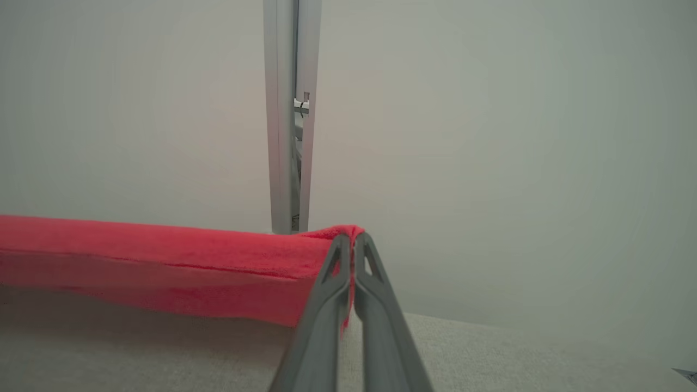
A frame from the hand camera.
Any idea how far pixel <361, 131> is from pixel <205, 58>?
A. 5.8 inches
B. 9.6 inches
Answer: B
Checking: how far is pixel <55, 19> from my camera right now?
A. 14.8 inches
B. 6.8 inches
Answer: A
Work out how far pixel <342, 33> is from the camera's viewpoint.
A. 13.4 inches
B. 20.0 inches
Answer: A
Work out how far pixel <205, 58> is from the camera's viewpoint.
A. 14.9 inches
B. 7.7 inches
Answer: A
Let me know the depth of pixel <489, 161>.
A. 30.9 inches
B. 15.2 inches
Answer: B
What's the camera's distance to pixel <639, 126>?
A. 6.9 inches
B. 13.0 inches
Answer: B
